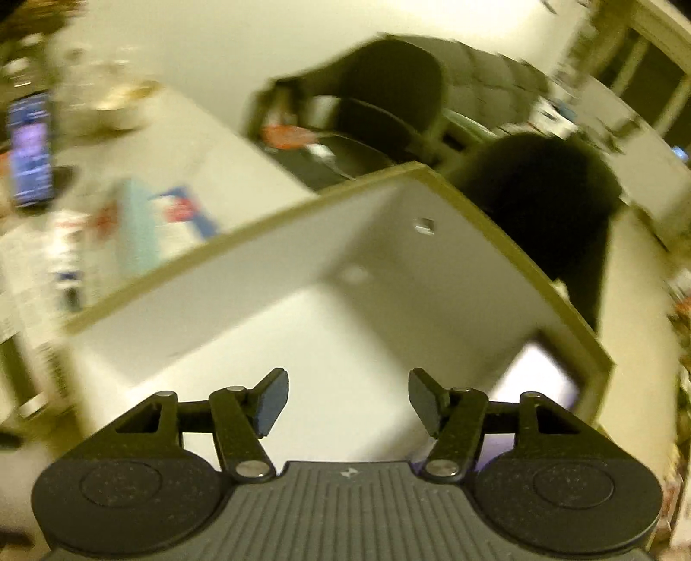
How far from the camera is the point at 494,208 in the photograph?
2.329 feet

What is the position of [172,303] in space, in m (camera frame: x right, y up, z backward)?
(-0.117, -0.003, -0.192)

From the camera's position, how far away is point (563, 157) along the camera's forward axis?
534 mm

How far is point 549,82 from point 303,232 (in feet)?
11.22

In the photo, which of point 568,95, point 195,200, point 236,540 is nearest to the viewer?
point 236,540

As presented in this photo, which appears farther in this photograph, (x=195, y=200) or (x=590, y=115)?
(x=590, y=115)

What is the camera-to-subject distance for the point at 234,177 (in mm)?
376

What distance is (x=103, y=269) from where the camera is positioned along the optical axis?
0.20 meters

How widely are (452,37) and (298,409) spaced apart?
1797 mm

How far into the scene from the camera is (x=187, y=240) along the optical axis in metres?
0.28

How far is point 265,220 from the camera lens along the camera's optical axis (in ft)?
0.65

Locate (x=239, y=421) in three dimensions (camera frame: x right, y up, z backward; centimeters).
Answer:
(-2.8, -3.2, -7.5)

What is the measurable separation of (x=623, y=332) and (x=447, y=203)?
228.0 centimetres

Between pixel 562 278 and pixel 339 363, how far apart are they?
0.69 m

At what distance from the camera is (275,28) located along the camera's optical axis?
2.192 ft

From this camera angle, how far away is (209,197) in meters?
0.35

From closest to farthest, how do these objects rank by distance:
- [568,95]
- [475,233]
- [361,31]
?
[475,233] → [361,31] → [568,95]

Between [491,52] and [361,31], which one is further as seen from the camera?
[491,52]

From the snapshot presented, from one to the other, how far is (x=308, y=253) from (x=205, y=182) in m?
0.21

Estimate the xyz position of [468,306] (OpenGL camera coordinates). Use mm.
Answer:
(113, -7, -290)

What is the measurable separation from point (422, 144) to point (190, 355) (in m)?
0.76

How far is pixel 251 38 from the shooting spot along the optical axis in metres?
0.65

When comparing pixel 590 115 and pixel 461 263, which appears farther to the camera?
pixel 590 115
